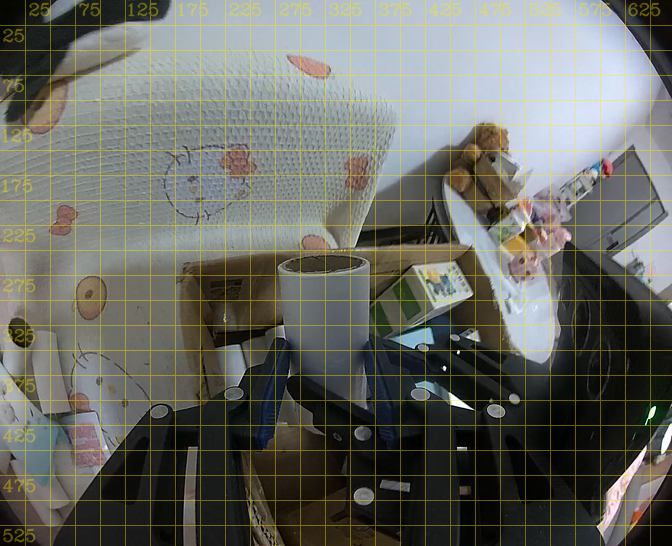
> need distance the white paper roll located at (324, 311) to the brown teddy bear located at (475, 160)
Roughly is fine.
About 69 cm, straight-line.
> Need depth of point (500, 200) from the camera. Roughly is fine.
Maybe 56 cm.
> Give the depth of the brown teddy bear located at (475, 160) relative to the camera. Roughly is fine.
Close to 57 cm.
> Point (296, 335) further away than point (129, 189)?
No.
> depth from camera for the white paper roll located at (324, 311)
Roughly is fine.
Looks like 11 cm.
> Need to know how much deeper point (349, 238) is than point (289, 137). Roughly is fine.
Estimated 19 cm.
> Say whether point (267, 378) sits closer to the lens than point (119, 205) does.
Yes.
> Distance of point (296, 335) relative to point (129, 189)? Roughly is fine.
It's about 25 cm.
